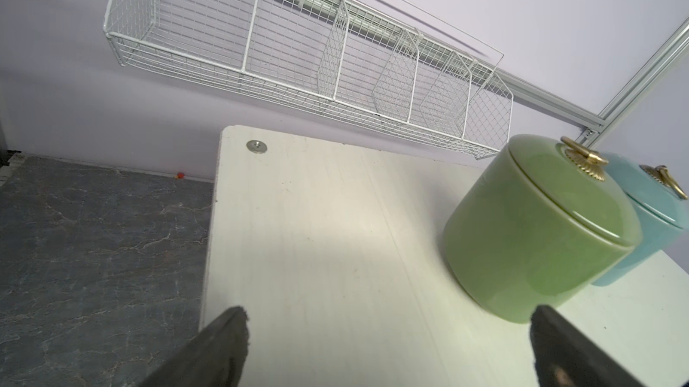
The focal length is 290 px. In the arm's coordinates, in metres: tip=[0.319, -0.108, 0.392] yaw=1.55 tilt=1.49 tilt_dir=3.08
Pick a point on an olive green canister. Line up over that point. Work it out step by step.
Olive green canister: at (542, 234)
Spot straight below the gripper: (343, 373)
Offset right in the picture: about 0.072 m
Offset up in the picture: about 0.046 m
Picture right, in the arm's axes = (cos(yaw), sin(yaw)) = (cos(1.55), sin(1.55)) = (0.021, 1.000)
Picture up, in the arm's axes = (-sin(yaw), cos(yaw)) = (-1.000, 0.021)
Move = offset right * picture right + offset up * picture up = 0.072 * (0.021, 1.000) + 0.046 * (-1.000, 0.021) = (-0.044, 0.073) m
Goal = tip + move = (0.319, -0.108) + (-0.044, 0.073) = (0.275, -0.035) m
Distance to move = sqrt((-0.044)^2 + 0.073^2) = 0.085 m
Lined up to begin with (within 0.02 m)? 0.085 >= 0.02, so no
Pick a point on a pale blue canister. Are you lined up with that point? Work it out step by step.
Pale blue canister: at (657, 213)
Spot straight below the gripper: (343, 373)
Offset right in the picture: about 0.180 m
Offset up in the picture: about 0.091 m
Picture right, in the arm's axes = (cos(yaw), sin(yaw)) = (cos(1.55), sin(1.55)) = (0.021, 1.000)
Picture up, in the arm's axes = (-sin(yaw), cos(yaw)) = (-1.000, 0.021)
Move = offset right * picture right + offset up * picture up = 0.180 * (0.021, 1.000) + 0.091 * (-1.000, 0.021) = (-0.087, 0.182) m
Goal = tip + move = (0.319, -0.108) + (-0.087, 0.182) = (0.232, 0.074) m
Distance to move = sqrt((-0.087)^2 + 0.182^2) = 0.202 m
Lined up (within 0.02 m)? 0.202 >= 0.02, so no
